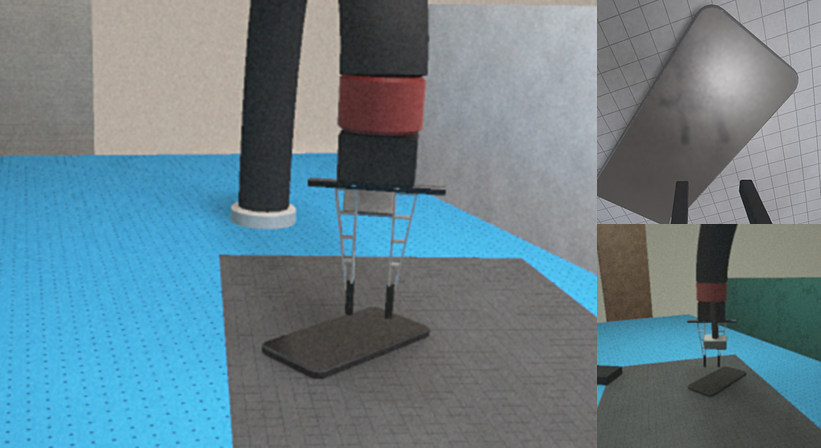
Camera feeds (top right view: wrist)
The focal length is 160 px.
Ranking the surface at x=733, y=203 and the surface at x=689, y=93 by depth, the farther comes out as the surface at x=733, y=203.
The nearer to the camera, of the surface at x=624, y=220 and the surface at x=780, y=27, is the surface at x=780, y=27.
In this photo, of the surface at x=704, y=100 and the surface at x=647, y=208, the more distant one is the surface at x=647, y=208.
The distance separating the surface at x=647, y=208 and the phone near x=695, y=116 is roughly 8.6 cm.
